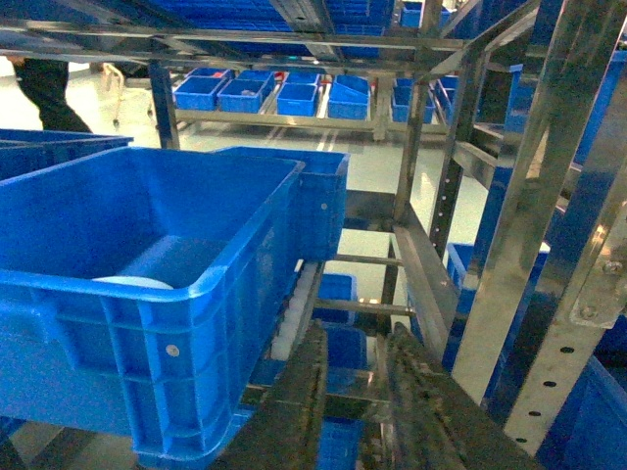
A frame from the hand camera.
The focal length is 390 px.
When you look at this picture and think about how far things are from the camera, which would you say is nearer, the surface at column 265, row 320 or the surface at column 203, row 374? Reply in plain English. The surface at column 203, row 374 is nearer the lens.
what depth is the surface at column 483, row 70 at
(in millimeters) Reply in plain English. About 878 mm.
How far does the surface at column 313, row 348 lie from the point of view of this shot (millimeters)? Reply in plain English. 85 mm, roughly.
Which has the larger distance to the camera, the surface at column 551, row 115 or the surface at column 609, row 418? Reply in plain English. Farther: the surface at column 609, row 418
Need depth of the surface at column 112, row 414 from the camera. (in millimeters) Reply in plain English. 315 mm, roughly.
